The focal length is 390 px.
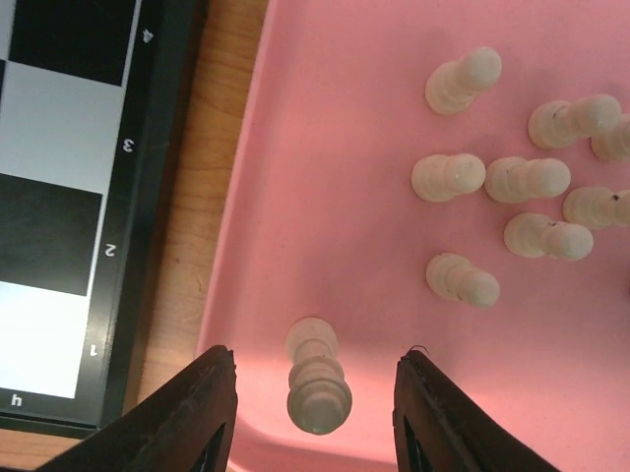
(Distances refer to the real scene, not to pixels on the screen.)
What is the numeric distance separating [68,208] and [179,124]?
0.041 meters

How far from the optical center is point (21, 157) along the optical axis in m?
0.110

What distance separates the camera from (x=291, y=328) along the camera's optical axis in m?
0.134

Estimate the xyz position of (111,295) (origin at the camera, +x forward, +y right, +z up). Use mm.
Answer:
(116, -62, -18)

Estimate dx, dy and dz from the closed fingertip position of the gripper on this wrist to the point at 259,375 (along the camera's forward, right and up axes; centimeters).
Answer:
(4.0, -2.1, -1.5)

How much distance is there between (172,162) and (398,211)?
76mm

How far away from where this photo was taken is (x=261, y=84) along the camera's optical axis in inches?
4.77

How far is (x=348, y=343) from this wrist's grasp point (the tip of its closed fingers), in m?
0.043

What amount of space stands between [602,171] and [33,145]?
7.35 inches

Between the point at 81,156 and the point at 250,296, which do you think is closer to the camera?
the point at 81,156

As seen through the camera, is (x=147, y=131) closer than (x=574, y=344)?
Yes

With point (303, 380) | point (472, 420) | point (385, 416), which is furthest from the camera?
point (385, 416)

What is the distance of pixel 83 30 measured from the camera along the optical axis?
10.8 cm

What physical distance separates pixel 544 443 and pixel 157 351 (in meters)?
0.150

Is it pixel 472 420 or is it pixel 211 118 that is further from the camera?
pixel 211 118

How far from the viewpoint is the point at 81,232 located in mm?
114

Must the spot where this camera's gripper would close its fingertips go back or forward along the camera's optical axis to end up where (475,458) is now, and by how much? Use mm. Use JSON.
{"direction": "back", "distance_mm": 44}

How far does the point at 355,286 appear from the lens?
0.443ft

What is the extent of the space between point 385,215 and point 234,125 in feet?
0.196

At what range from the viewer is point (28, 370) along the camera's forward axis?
0.116m

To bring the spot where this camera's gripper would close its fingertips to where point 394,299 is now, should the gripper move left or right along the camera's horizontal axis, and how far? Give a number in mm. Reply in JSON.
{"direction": "right", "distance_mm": 27}

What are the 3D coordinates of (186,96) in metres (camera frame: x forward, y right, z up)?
(0.121, -0.041, 0.044)

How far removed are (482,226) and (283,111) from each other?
0.080 meters

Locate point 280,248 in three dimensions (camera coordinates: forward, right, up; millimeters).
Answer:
(132, -12, -4)

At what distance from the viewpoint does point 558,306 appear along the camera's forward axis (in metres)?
0.141

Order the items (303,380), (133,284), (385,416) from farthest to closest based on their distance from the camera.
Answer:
(385,416), (133,284), (303,380)

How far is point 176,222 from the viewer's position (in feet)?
0.430
